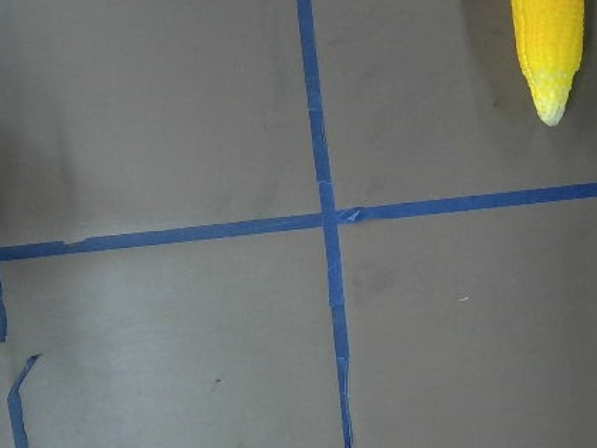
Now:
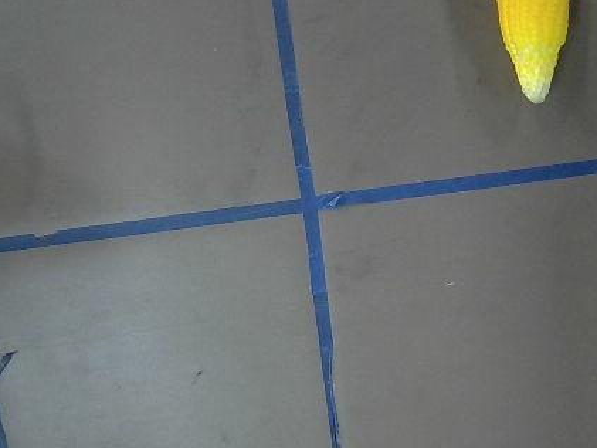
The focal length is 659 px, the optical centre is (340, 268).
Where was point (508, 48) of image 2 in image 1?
[524, 73]
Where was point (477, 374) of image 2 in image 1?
[489, 388]
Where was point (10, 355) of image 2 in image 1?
[35, 358]
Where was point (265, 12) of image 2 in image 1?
[292, 34]
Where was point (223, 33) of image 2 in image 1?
[251, 53]
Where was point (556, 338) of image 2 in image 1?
[567, 354]
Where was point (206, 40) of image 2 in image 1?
[235, 59]
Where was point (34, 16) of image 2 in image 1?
[72, 33]
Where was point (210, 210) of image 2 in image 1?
[234, 222]
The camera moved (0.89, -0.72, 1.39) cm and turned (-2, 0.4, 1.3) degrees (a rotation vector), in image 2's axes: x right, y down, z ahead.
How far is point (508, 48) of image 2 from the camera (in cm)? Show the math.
Match in image 1: (524, 73)
Lens distortion: small
Without the rotation = (524, 73) rotated by (2, -0.4, -1.3) degrees = (516, 44)
Parallax in x = 516 - 508 = 8 px, too small to triangulate
Estimated depth ≈ 41.3 cm
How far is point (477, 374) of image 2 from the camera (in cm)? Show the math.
Match in image 1: (489, 388)
Lens distortion: small
Without the rotation = (489, 388) rotated by (2, -0.4, -1.3) degrees = (486, 361)
Parallax in y = 361 - 374 = -13 px
Pixels from centre = 361 - 268 = 93 px
Depth = (focal length · move down - pixels from centre · move ahead) / parallax = (659 · (-0.72) - 93 · 1.39) / (-13) = (-474.48 - 129.27) / (-13) = -603.75 / (-13) = 46.4 cm
